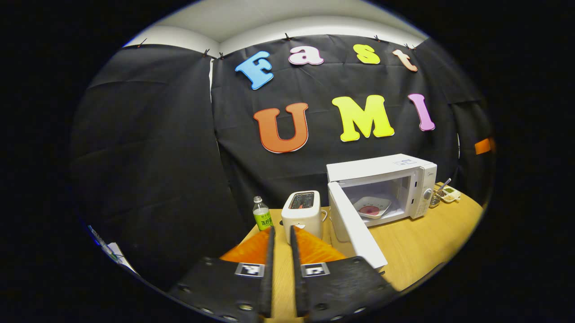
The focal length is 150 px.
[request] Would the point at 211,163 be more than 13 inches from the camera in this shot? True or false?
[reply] True.
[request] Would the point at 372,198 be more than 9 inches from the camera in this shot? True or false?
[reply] True.
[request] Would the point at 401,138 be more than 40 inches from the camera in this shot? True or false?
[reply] False.
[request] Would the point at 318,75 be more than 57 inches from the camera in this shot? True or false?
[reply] False.
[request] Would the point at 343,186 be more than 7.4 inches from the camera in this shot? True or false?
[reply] True.
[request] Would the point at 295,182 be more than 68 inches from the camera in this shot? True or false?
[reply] False.
